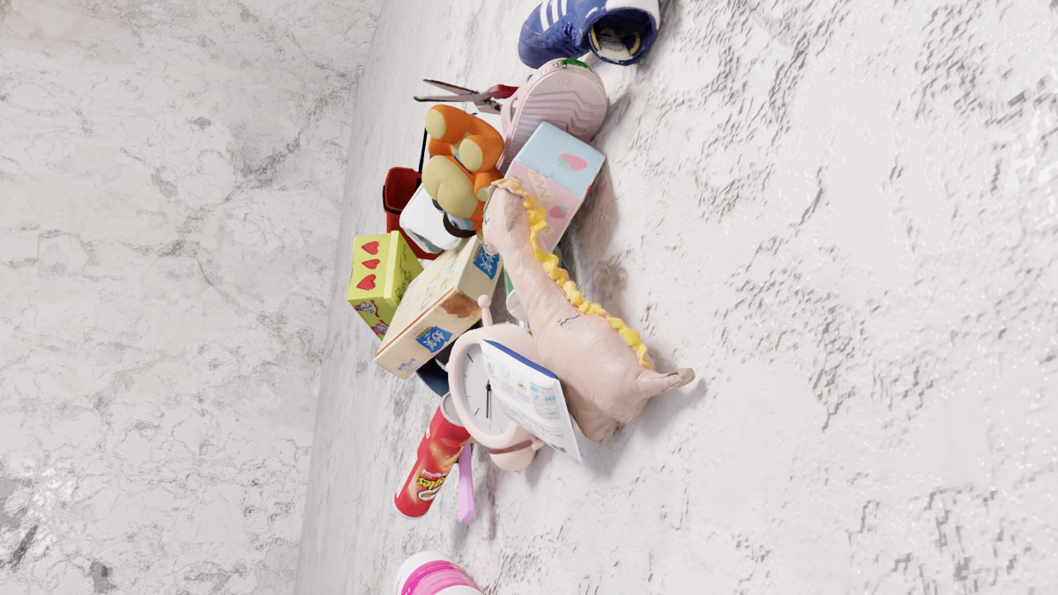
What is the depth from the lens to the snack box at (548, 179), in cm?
78.3
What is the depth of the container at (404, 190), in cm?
122.7
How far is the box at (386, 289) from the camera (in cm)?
121.6
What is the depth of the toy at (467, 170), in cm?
85.6
